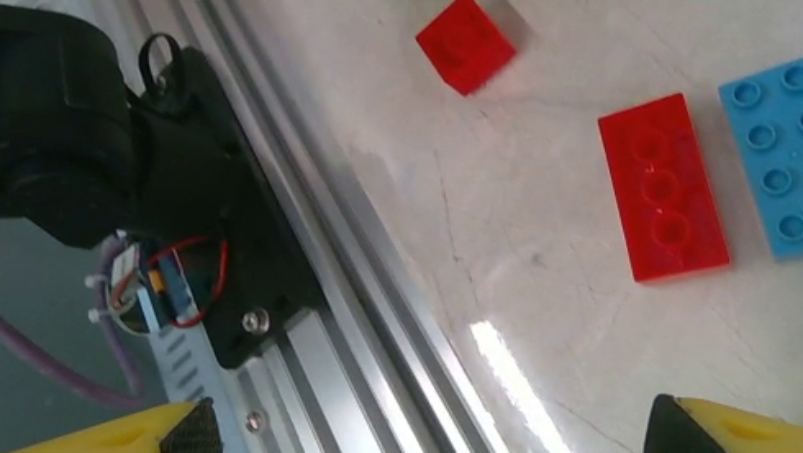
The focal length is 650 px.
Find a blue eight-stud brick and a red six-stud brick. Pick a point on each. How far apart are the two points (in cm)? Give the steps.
Blue eight-stud brick: at (798, 156), depth ≈ 21.0 cm
Red six-stud brick: at (662, 189), depth ≈ 22.8 cm
Difference across the image ≈ 4.0 cm
Depth difference = 22.8 − 21.0 = 1.8 cm
Total distance = √(difference across the image² + depth difference²) = √(4.0² + 1.8²) = 4.4 cm
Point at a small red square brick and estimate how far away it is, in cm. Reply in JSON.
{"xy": [467, 41], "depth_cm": 28.2}
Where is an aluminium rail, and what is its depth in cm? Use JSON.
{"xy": [382, 338], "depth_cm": 30.2}
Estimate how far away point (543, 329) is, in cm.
26.1
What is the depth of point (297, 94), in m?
0.360
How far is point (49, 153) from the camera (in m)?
0.244
